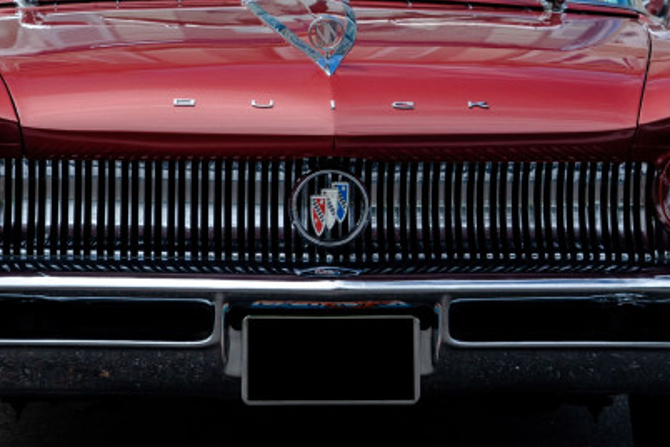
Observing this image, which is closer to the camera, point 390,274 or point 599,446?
point 390,274

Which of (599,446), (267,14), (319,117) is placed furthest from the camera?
(599,446)

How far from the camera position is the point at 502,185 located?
123 inches

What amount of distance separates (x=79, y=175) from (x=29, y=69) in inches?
8.8

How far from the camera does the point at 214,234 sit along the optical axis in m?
3.08

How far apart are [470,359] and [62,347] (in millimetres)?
707

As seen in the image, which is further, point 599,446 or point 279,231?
point 599,446

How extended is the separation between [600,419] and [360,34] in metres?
1.75

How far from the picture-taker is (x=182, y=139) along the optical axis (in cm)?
304

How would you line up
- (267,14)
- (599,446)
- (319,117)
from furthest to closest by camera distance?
1. (599,446)
2. (267,14)
3. (319,117)

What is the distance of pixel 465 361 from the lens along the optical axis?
3071 mm

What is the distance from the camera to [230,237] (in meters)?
3.08

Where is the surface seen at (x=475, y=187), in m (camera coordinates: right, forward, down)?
(0.25, 3.12, -0.06)

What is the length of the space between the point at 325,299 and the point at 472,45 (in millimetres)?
675

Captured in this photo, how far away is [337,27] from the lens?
11.2 feet

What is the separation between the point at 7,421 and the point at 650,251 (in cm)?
207

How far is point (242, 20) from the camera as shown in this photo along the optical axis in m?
3.55

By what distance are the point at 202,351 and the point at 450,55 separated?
2.42 ft

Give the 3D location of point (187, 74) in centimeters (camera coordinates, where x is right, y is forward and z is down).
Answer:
(-26, 313, -27)

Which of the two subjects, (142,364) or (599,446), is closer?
(142,364)

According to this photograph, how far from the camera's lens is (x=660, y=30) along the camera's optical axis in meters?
3.74

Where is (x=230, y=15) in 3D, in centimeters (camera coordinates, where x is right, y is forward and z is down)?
(-22, 363, -43)

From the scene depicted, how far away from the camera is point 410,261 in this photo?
3.11 meters
